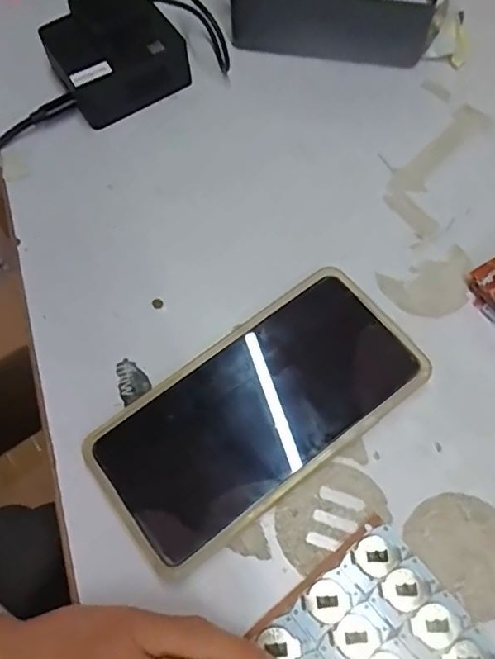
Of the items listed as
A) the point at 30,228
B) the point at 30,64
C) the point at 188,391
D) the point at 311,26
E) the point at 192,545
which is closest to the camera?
the point at 192,545

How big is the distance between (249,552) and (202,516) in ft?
0.093

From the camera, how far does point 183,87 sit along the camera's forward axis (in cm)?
38.5

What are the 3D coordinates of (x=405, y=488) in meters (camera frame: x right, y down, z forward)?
(0.077, 0.077, 0.277)

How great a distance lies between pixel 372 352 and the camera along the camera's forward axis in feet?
0.968

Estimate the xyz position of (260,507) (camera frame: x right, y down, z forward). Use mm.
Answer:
(6, 83, 263)

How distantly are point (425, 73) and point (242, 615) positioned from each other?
356 mm

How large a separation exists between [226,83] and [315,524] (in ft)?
0.962

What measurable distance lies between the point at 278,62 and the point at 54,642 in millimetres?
367

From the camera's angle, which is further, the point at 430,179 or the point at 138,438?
the point at 430,179

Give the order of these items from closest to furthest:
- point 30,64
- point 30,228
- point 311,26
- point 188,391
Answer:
point 188,391 < point 30,228 < point 311,26 < point 30,64

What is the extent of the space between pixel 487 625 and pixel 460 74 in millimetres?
336

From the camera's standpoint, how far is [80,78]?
355 millimetres

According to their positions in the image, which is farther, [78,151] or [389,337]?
[78,151]

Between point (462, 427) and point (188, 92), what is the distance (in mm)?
274

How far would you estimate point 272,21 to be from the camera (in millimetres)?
384

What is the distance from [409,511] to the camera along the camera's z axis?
27.3 centimetres

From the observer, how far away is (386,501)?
0.900 ft

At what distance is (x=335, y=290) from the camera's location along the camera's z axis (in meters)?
0.307

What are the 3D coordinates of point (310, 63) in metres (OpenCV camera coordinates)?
(0.043, -0.184, 0.394)

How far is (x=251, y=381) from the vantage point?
289 millimetres

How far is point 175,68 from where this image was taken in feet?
1.232
